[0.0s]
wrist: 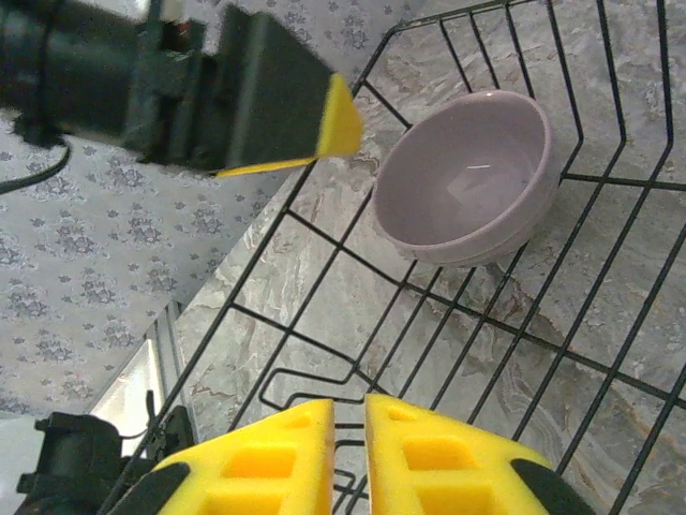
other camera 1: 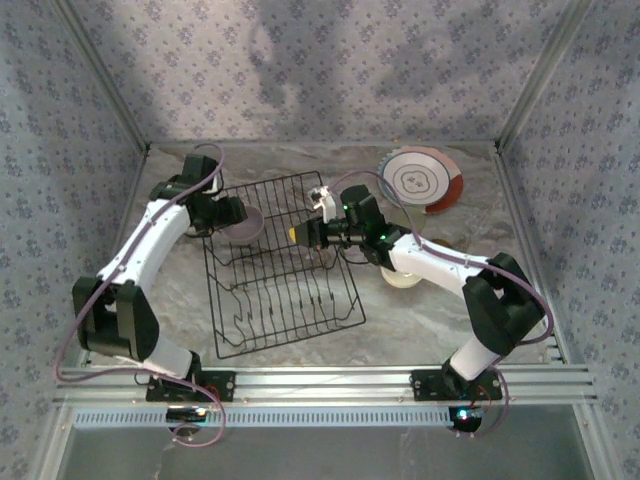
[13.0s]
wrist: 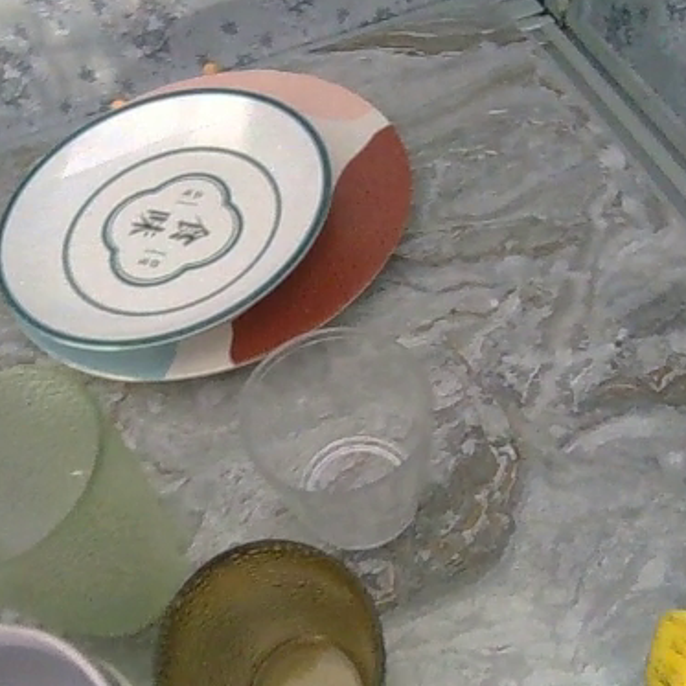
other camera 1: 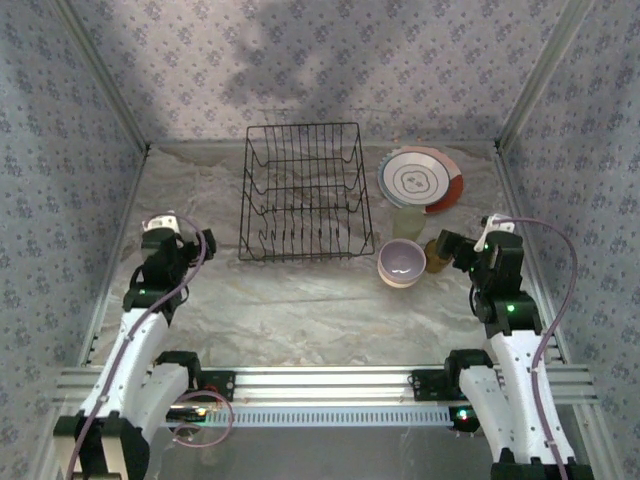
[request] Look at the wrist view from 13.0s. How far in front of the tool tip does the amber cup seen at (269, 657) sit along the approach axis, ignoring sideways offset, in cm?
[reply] Approx. 14.9 cm.
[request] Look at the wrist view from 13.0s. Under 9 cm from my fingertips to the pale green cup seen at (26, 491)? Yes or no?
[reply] No.
